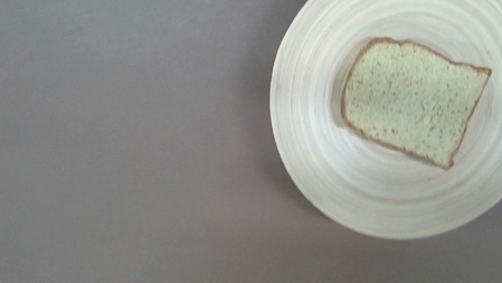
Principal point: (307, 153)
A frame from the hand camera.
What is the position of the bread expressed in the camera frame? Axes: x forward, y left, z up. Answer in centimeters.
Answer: [46.1, -10.9, 5.8]
